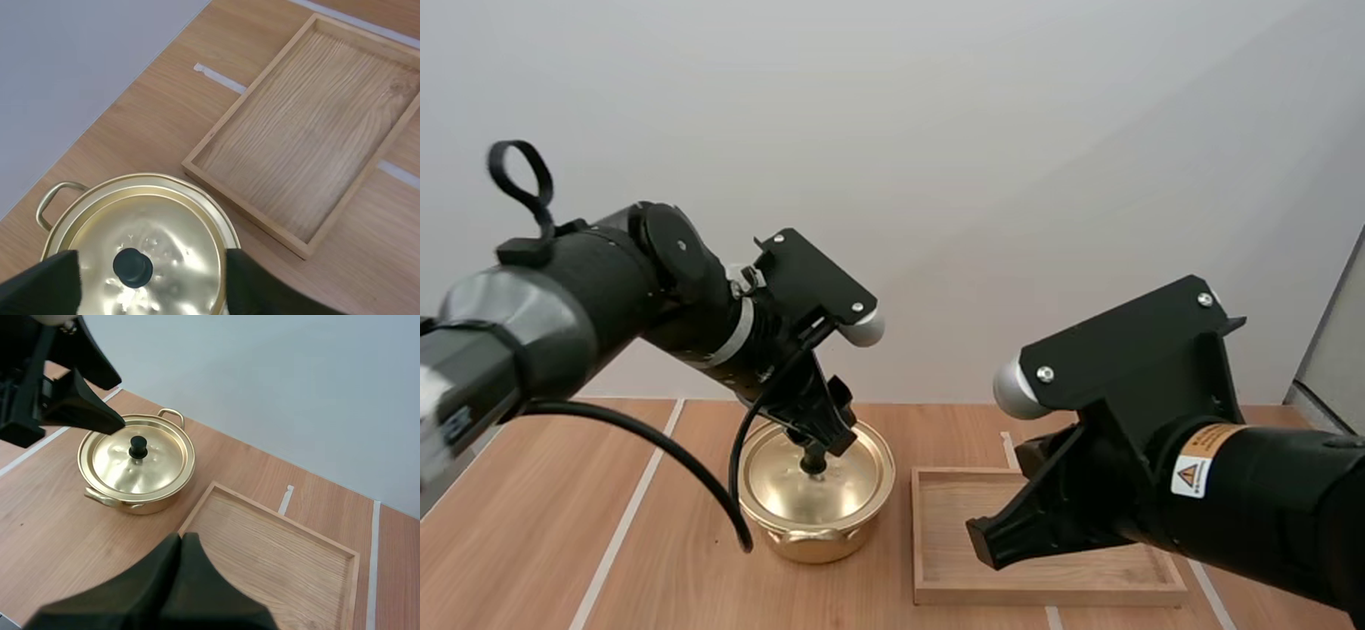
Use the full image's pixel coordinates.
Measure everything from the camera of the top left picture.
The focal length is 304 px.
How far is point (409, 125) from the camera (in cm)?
32.3
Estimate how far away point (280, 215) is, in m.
0.307
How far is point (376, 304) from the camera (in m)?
0.269
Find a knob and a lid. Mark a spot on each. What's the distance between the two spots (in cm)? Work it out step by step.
Knob: at (133, 266), depth ≈ 22.1 cm
Lid: at (164, 312), depth ≈ 23.0 cm
Gap across the image ≈ 4.3 cm
Depth gap = 23.0 − 22.1 = 0.9 cm
Total distance = √(gap across the image² + depth gap²) = √(4.3² + 0.9²) = 4.4 cm
